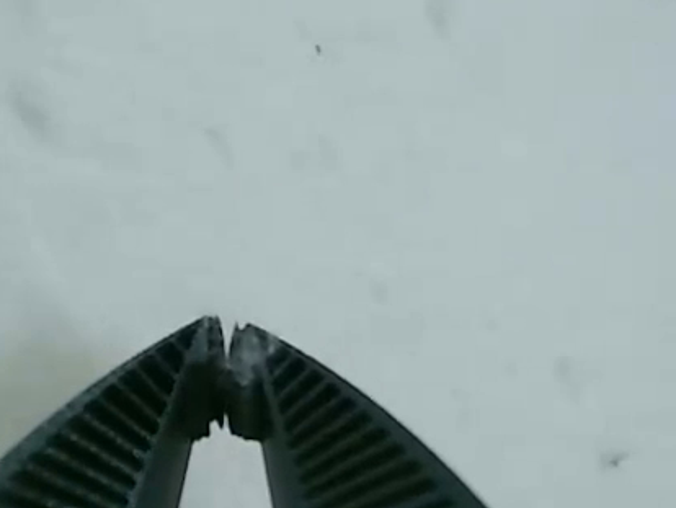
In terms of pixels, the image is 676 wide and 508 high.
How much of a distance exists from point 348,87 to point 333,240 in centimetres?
3.7

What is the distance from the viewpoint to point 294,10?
0.171 meters

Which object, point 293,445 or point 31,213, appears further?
point 31,213

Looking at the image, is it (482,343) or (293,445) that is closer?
(293,445)

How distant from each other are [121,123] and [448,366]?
87mm

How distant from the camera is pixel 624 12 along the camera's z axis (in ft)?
0.654

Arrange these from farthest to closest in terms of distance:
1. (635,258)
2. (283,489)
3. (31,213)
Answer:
(635,258) → (31,213) → (283,489)

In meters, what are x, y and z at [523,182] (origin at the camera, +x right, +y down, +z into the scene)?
(0.043, -0.017, 0.180)

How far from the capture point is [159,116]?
156mm

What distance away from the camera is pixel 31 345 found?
0.454 feet

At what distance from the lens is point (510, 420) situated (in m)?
0.166

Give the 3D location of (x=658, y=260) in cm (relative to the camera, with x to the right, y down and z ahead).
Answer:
(7.6, 0.1, 18.6)

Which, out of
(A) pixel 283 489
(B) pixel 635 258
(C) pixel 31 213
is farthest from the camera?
(B) pixel 635 258

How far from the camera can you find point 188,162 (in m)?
0.156

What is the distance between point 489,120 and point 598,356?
2.35 inches

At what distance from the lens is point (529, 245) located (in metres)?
0.177

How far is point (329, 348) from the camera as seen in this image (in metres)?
0.157

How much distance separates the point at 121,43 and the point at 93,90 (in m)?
0.013

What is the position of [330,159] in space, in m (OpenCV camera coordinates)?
(-0.002, -0.021, 0.166)

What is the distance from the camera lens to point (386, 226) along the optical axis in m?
0.167

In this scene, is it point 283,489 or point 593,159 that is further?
point 593,159

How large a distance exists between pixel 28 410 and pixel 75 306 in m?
0.021

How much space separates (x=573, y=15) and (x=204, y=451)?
140 mm
